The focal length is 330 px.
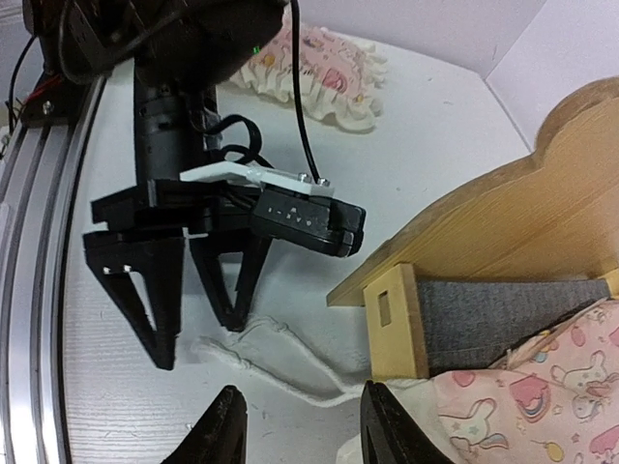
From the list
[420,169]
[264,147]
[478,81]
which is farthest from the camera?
[478,81]

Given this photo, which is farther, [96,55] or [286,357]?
[286,357]

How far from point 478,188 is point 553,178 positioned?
0.128 feet

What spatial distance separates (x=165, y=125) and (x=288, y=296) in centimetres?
16.1

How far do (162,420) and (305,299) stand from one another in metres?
0.15

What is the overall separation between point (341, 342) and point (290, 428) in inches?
3.19

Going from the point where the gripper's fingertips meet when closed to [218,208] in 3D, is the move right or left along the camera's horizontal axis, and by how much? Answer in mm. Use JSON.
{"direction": "left", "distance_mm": 48}

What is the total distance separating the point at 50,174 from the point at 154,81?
0.549 feet

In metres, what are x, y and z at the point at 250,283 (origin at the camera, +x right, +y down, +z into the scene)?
(-0.036, 0.035, 0.226)

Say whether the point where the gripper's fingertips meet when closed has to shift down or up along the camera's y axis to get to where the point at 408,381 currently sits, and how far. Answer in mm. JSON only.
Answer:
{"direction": "down", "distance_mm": 27}

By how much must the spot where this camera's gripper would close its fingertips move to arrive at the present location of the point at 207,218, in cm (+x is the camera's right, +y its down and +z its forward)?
(-5.3, -5.9, 8.4)

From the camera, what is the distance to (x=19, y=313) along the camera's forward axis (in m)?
0.18

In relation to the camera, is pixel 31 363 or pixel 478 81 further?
pixel 478 81

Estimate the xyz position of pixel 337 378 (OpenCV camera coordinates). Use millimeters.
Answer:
(27, 114, 245)

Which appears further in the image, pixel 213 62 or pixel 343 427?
pixel 343 427

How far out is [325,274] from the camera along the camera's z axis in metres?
0.29

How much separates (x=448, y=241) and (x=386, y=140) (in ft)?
0.85

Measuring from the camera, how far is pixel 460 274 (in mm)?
223

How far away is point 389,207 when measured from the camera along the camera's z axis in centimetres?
34.4

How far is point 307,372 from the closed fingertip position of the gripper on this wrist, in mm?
158

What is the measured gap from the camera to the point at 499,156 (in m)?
0.48

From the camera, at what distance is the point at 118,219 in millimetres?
155

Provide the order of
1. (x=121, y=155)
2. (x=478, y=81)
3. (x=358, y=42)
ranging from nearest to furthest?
1. (x=121, y=155)
2. (x=358, y=42)
3. (x=478, y=81)

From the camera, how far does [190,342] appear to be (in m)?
0.23

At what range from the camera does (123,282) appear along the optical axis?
0.17 metres

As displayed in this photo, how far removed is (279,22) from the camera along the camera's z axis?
0.14 m

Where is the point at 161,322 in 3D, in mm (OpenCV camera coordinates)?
(-73, 46, 156)
